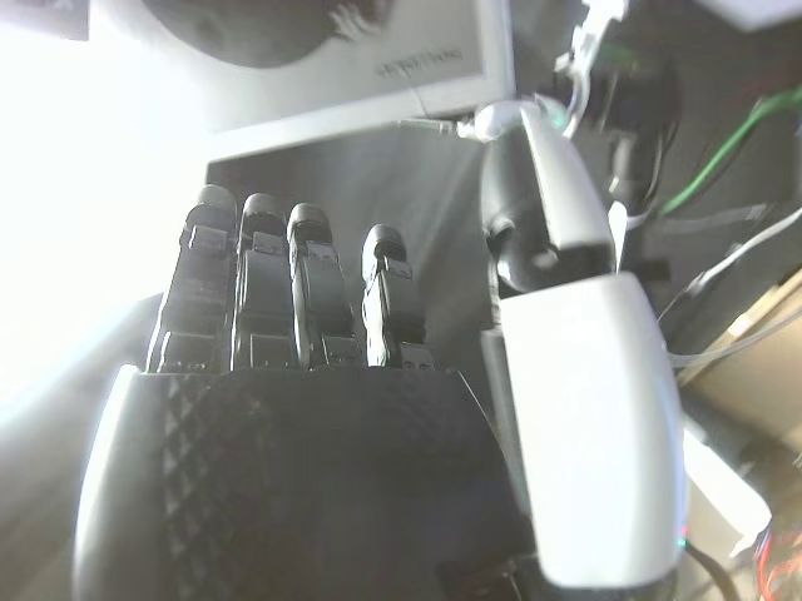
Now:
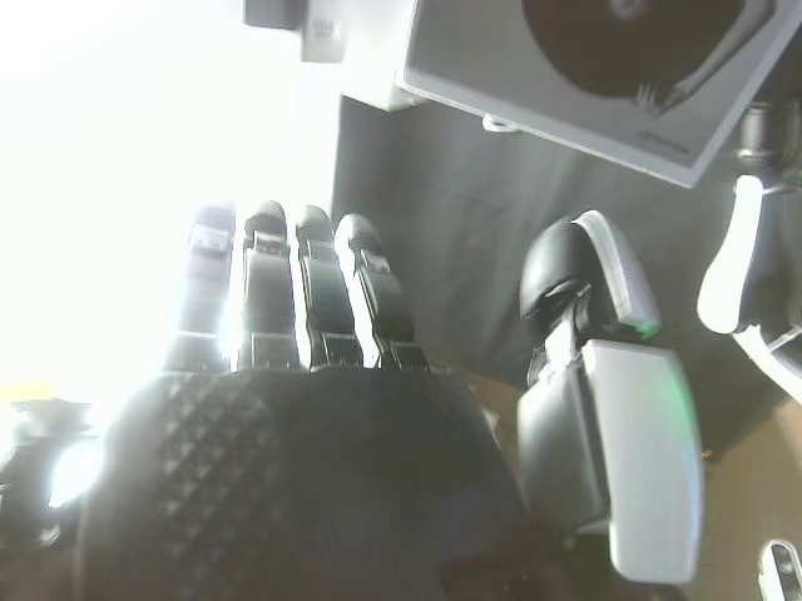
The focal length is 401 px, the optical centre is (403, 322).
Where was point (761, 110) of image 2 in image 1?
[633, 144]
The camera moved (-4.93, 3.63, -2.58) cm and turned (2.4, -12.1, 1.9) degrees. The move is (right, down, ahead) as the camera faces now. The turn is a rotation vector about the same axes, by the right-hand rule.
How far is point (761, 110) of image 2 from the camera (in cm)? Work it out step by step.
Match in image 1: (633, 144)
Lens distortion: too large to triangulate
Depth ≈ 36.5 cm
